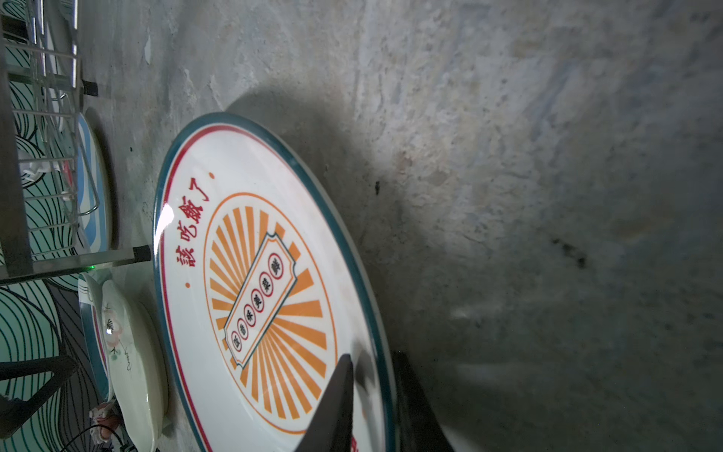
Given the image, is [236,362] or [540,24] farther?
[236,362]

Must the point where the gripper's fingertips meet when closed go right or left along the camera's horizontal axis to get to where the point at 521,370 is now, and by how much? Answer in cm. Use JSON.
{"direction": "right", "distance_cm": 4.4}

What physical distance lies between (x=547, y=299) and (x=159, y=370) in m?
0.362

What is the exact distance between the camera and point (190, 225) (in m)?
0.161

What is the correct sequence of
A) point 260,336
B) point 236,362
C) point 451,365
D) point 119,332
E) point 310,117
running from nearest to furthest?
1. point 451,365
2. point 310,117
3. point 260,336
4. point 236,362
5. point 119,332

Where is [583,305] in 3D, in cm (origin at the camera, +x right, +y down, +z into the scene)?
(5.2, 1.9, 6.3)

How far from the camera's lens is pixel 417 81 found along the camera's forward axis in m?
0.081

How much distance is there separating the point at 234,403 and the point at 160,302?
3.49 inches

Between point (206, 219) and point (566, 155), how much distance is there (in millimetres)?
169

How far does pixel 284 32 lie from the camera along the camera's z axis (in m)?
0.113

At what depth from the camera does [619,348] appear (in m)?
0.060

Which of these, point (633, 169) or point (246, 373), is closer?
point (633, 169)

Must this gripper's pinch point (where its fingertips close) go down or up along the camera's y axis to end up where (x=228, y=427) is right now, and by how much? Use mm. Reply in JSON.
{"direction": "down", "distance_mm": 74}

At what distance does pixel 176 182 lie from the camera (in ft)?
0.495

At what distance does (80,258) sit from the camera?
229 millimetres

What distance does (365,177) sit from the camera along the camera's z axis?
0.316 ft

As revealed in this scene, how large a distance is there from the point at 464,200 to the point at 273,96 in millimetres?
102

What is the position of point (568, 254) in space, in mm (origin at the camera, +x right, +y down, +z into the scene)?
(49, 7, 63)

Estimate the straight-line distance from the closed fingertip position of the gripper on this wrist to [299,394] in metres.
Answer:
0.055

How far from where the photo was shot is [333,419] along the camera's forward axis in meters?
0.064

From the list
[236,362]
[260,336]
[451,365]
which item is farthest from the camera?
[236,362]

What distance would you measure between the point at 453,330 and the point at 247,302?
0.112 m

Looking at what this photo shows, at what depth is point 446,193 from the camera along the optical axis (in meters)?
0.079

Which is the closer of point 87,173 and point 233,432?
point 233,432

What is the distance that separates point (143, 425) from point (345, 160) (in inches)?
17.21

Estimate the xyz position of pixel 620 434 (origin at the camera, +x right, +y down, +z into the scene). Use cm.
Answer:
(6.0, 4.8, 6.1)

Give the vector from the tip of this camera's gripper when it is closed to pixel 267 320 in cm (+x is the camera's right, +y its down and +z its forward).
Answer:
(-5.3, -0.3, 3.8)
